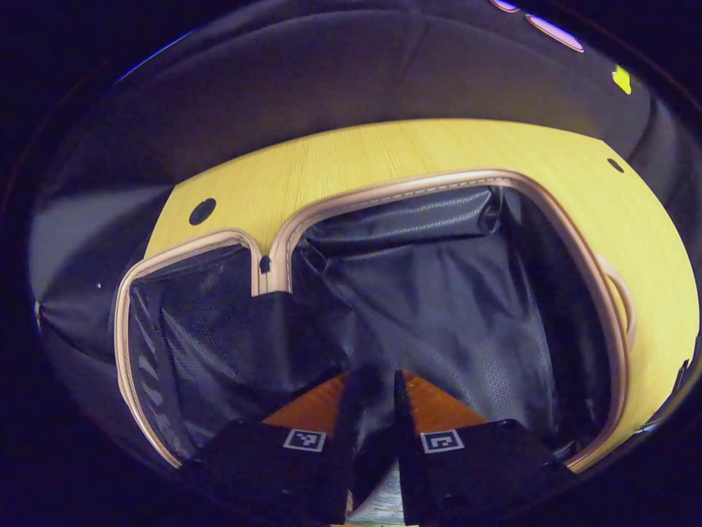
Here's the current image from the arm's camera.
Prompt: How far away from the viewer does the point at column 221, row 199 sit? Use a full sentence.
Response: Measured from the camera, the point at column 221, row 199 is 12.6 inches away.

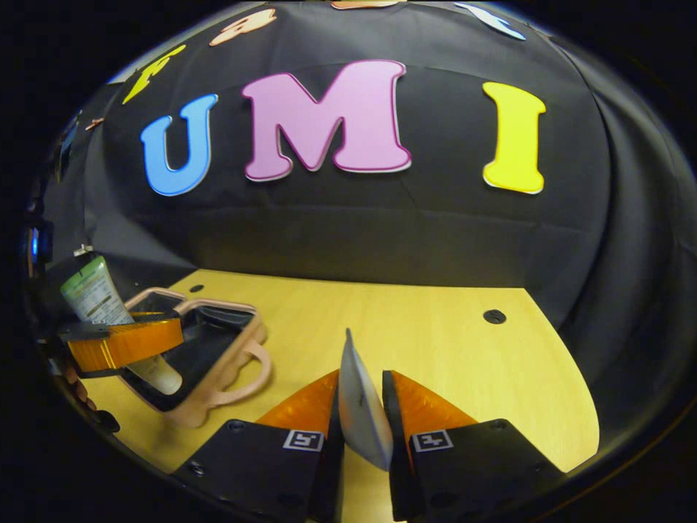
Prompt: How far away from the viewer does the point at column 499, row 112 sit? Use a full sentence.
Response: Measured from the camera, the point at column 499, row 112 is 12.6 inches away.

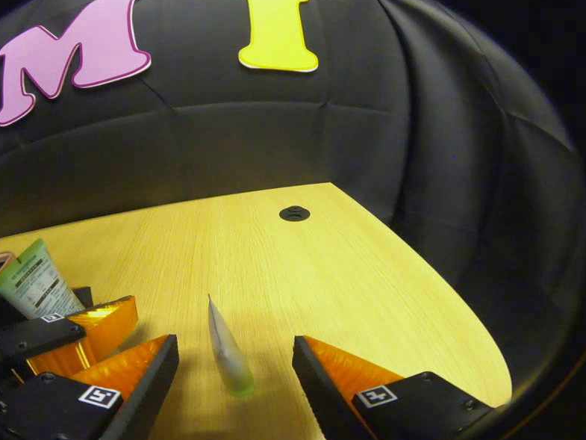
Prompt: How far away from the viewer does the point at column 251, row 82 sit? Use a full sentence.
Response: Measured from the camera, the point at column 251, row 82 is 14.9 inches away.

